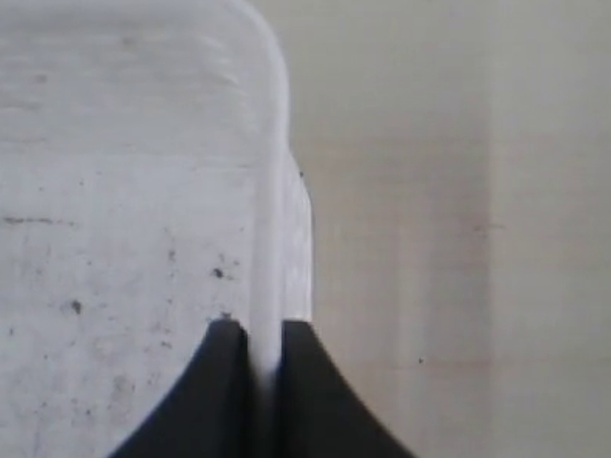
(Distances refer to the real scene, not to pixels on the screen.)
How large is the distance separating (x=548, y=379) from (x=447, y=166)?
0.178 feet

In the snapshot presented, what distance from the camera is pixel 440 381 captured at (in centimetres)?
18.6

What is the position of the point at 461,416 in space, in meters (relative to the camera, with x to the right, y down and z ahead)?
(0.036, 0.043, 0.184)

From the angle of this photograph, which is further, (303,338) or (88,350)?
(88,350)

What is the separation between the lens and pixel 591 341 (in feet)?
0.60

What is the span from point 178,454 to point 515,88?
0.14m

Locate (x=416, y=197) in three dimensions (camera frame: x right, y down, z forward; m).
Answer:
(0.027, -0.008, 0.192)

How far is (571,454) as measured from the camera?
0.591ft

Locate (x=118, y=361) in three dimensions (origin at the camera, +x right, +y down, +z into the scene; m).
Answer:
(-0.046, 0.032, 0.185)

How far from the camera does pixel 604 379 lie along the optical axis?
181mm

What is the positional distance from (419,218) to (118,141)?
0.08m

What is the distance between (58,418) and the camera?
0.18 m

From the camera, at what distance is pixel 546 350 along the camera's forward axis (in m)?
0.18

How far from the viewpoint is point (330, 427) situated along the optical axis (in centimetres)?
8.8

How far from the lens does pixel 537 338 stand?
0.18 m

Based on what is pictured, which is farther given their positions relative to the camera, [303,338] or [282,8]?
[282,8]

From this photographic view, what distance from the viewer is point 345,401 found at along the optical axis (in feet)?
0.31

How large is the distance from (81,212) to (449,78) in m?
0.10

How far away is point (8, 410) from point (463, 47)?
0.476 ft
